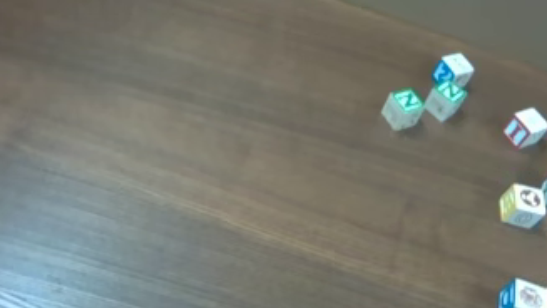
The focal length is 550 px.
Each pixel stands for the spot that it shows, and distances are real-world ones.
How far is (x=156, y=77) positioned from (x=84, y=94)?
7.5 centimetres

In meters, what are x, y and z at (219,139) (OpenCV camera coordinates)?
(-0.053, -0.013, 0.541)

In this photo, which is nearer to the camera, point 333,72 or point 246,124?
point 246,124

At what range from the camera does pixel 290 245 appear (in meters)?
0.478

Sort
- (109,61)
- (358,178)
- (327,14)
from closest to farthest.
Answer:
(358,178), (109,61), (327,14)

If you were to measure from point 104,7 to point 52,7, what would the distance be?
55 mm

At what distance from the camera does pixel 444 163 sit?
0.570 metres

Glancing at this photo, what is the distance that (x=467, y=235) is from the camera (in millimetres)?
516

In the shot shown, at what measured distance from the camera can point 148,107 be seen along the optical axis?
0.552 meters

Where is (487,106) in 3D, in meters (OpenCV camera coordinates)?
(0.251, -0.055, 0.639)

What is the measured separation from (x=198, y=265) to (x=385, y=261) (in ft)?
0.551

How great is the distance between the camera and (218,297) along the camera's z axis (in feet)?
1.431

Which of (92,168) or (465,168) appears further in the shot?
(465,168)

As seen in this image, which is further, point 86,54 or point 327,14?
point 327,14

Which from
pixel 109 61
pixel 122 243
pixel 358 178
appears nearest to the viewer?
pixel 122 243

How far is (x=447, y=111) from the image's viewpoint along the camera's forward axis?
600mm

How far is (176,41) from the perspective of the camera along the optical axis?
2.039ft

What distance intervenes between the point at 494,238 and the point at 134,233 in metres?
0.339

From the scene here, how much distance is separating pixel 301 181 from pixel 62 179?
218mm

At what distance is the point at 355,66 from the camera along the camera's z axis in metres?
0.645

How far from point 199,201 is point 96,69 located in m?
0.193

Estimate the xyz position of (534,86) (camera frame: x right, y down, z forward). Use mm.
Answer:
(324, -84, 676)

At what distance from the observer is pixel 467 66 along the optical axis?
633 mm
